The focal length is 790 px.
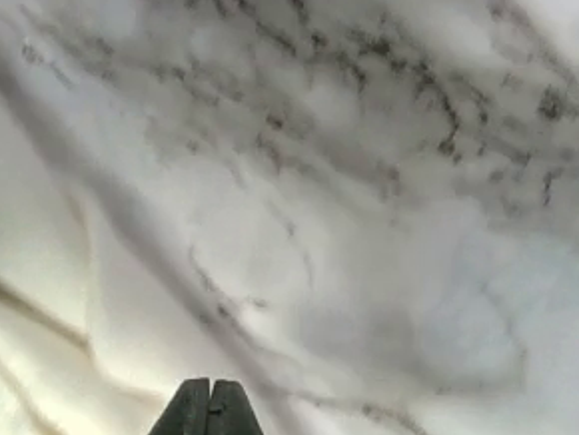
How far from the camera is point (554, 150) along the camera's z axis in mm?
120

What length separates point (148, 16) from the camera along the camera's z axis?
136 millimetres

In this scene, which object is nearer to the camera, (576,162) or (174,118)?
(576,162)

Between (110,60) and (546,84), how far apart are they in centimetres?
7.5

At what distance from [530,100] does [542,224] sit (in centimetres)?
2.1

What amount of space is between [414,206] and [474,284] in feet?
0.059

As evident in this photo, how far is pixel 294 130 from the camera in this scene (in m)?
0.137

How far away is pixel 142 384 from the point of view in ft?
0.576

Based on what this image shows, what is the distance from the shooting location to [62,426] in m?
0.180

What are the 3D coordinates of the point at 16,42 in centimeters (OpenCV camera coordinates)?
(-5.2, -3.3, 15.1)

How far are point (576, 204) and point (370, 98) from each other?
0.117 feet

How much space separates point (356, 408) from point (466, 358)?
3.1cm

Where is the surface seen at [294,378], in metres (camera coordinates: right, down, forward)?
(0.001, 0.035, 0.170)

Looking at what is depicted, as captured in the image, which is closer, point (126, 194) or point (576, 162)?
point (576, 162)

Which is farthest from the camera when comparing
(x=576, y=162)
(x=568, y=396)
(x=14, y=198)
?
(x=14, y=198)

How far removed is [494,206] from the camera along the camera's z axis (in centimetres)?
12.9

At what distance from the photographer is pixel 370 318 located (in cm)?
15.2

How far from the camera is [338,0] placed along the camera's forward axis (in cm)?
12.2

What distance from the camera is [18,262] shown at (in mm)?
171

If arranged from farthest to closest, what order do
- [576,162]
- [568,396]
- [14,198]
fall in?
[14,198] > [568,396] > [576,162]

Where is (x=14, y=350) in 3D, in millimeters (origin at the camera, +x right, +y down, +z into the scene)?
(-63, 30, 175)

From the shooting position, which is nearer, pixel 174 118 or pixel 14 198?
pixel 174 118

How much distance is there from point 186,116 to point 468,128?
0.051 m
